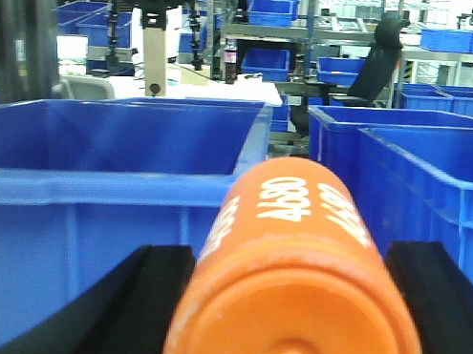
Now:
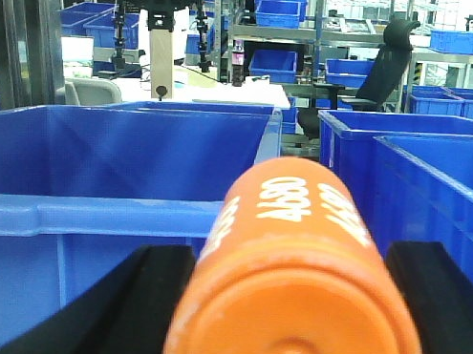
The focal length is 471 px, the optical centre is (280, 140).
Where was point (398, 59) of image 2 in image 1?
[389, 57]
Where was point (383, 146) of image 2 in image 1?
[367, 137]
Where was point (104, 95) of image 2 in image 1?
[98, 93]
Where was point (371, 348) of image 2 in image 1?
moved
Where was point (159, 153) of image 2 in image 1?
[154, 144]
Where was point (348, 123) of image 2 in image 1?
[335, 116]
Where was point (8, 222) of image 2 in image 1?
[24, 193]
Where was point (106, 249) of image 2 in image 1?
[110, 217]
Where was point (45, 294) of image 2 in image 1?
[55, 258]
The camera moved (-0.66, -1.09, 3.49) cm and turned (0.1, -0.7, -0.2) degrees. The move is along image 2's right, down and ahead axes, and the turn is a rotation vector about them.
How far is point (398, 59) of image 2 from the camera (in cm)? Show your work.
In image 1: (389, 57)
Lens distortion: small
With the camera's turn undone = (389, 57) rotated by (-0.1, 0.7, 0.2) degrees = (395, 58)
Disparity in x = 395 - 398 = -3 px, too small to triangulate
Depth by eye ≈ 251.0 cm
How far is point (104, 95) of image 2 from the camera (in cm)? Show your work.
In image 1: (98, 93)
Lens distortion: small
With the camera's turn undone = (98, 93) rotated by (-0.1, 0.7, 0.2) degrees = (105, 93)
Disparity in y = 93 - 95 = -2 px, too small to triangulate
Depth by eye ≈ 153.4 cm
